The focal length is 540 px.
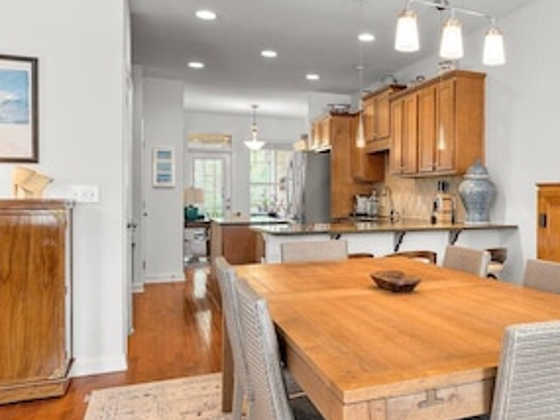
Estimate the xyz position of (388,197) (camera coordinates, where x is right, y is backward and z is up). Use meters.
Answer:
(1.47, -7.02, 0.17)

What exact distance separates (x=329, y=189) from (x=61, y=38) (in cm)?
426

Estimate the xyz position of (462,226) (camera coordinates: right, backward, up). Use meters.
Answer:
(1.48, -4.12, -0.14)

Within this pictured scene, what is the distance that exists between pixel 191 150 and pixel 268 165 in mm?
1492

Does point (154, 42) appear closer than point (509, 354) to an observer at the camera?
No

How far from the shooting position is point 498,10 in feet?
13.8

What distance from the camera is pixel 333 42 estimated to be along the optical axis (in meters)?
5.46

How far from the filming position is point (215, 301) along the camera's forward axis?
20.5 feet

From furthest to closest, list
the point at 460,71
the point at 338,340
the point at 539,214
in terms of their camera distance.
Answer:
1. the point at 460,71
2. the point at 539,214
3. the point at 338,340

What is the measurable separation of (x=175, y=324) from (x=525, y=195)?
10.8 ft

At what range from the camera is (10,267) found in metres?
3.43

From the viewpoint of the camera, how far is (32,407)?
3400 millimetres

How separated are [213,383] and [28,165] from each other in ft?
5.82

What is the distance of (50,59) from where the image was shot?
384cm

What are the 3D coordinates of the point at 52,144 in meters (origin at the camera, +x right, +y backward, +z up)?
(-1.36, -3.87, 0.42)

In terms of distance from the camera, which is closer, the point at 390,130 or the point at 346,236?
the point at 346,236

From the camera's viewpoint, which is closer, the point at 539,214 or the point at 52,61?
the point at 539,214

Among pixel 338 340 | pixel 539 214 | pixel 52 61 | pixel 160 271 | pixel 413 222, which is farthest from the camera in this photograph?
pixel 160 271

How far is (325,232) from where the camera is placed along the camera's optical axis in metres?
4.09

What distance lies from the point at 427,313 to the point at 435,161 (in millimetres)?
3491

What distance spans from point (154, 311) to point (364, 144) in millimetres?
3064

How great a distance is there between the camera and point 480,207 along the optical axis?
443 cm

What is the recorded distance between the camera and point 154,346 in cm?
453
